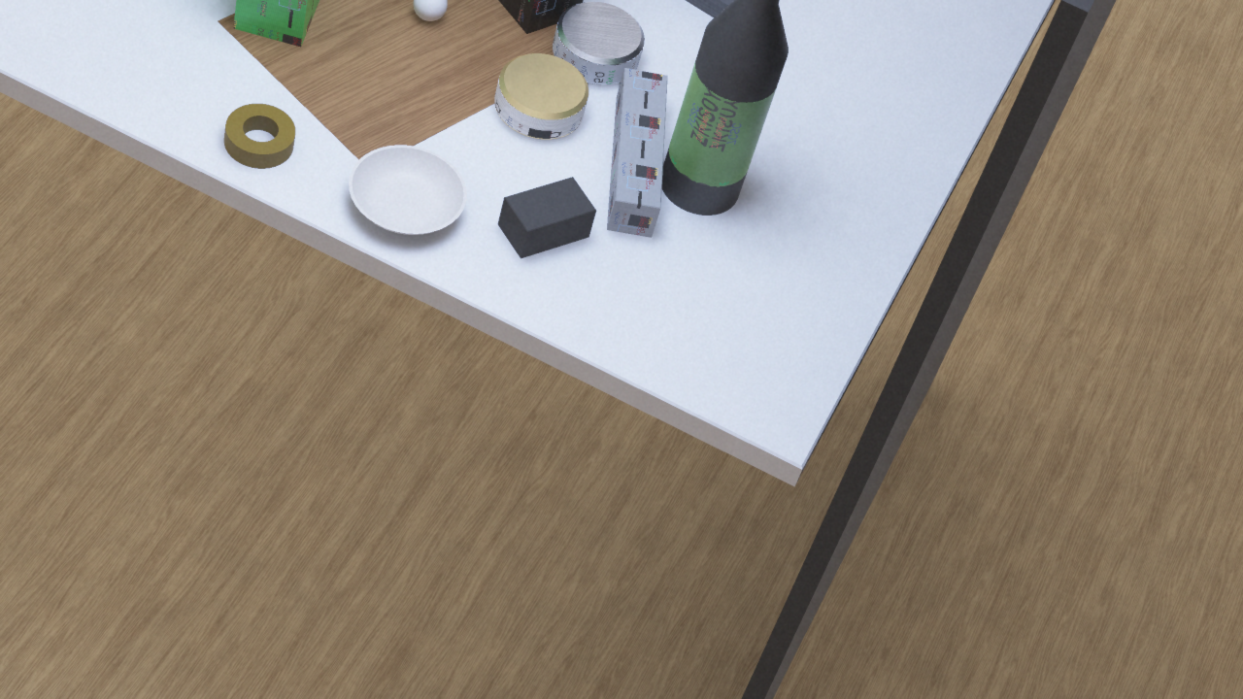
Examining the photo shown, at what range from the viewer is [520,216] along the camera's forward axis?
2.156 metres

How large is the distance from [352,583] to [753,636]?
1.667ft

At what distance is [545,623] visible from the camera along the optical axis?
119.35 inches

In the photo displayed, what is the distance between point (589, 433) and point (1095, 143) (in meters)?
1.043

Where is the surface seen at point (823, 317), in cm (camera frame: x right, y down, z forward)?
(18.3, -2.8, 220.4)

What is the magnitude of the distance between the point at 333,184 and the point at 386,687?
0.927 m

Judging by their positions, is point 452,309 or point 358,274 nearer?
point 452,309

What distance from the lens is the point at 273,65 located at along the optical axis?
2.264 meters

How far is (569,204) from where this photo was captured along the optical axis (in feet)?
7.142

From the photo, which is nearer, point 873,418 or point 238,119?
point 873,418

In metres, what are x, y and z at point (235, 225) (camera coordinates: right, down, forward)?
(-0.527, -0.169, 3.334)

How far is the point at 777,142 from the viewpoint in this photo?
233.3cm

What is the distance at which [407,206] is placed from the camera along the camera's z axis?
2183 millimetres

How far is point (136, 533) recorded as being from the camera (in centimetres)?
299.6

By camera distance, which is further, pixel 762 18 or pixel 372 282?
pixel 372 282

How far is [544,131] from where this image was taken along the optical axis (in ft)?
7.413

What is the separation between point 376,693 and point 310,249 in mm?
697
